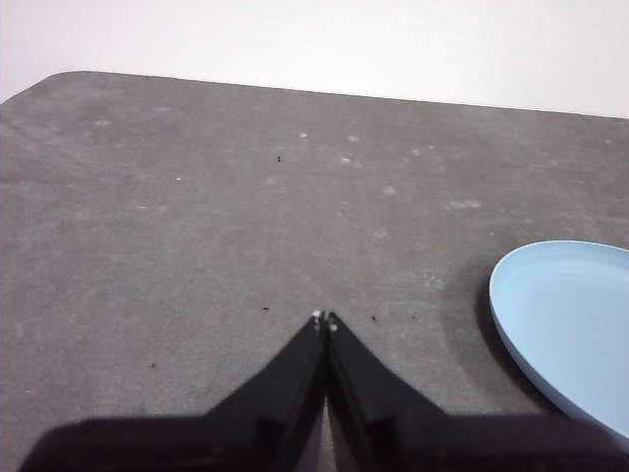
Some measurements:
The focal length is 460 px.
Which is the more distant of pixel (336, 150) and pixel (499, 69)?
=> Pixel (499, 69)
In this picture, how far from the camera is pixel (10, 245), in inches?
=> 13.2 inches
What is the depth separation between pixel (402, 317) and pixel (258, 133), the farther of the two, in inches?
=> 10.1 inches
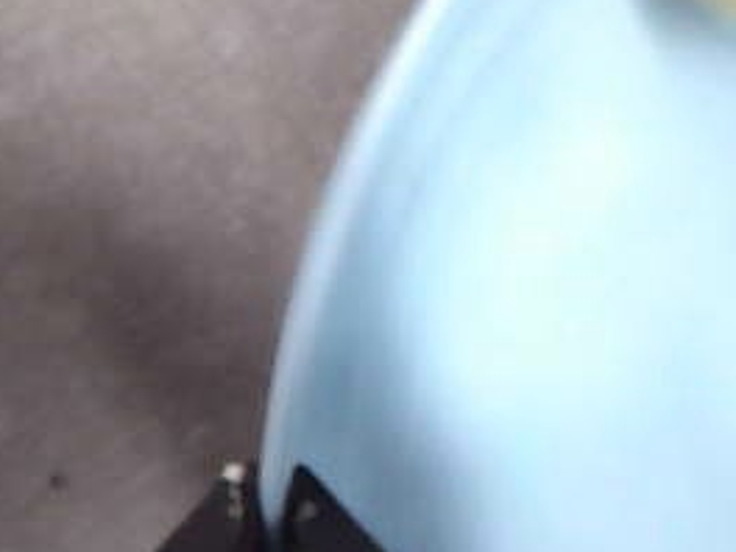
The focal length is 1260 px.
Which is the more distant of pixel (586, 132) and pixel (40, 522)?
=> Pixel (40, 522)
In this picture, how far from the camera is pixel (132, 255), in inches?
=> 12.7 inches
What is the depth separation between pixel (386, 98) and pixel (645, 160), the farther of the two, in inches?
=> 1.3 inches
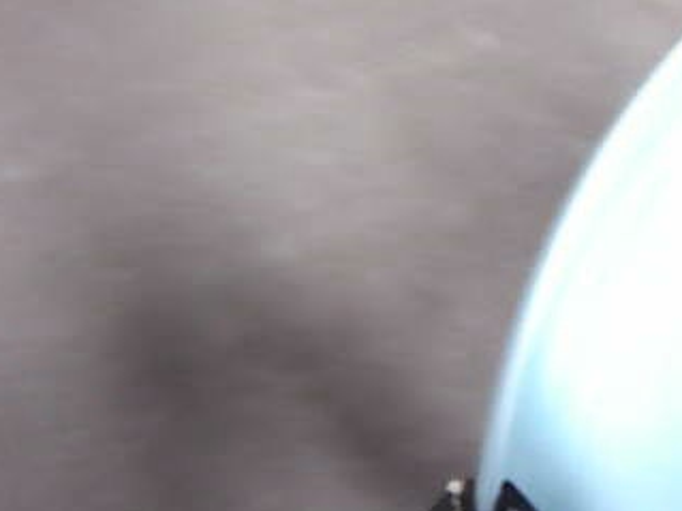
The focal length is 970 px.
Which is the more distant of pixel (411, 75) and pixel (599, 255)?
=> Pixel (411, 75)
In this picture, how far from the camera is pixel (144, 33), in inches?
=> 15.7 inches
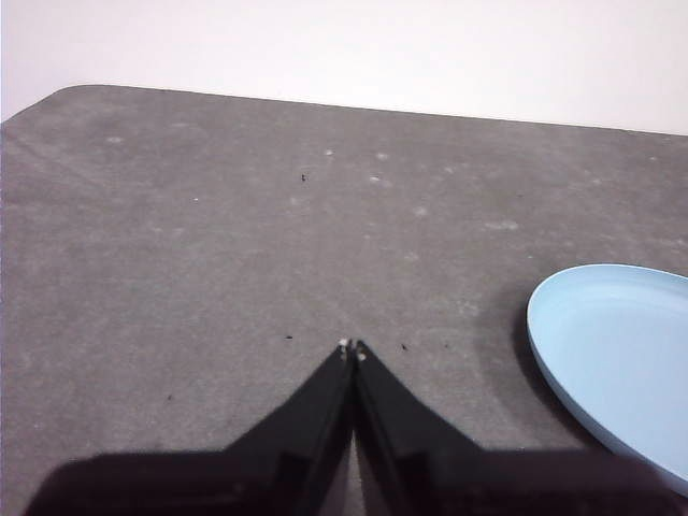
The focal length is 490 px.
Which is the more distant of pixel (460, 281) and pixel (6, 362)?
=> Pixel (460, 281)
In this picture, how far from the camera is pixel (642, 90), in inches?
=> 29.6 inches
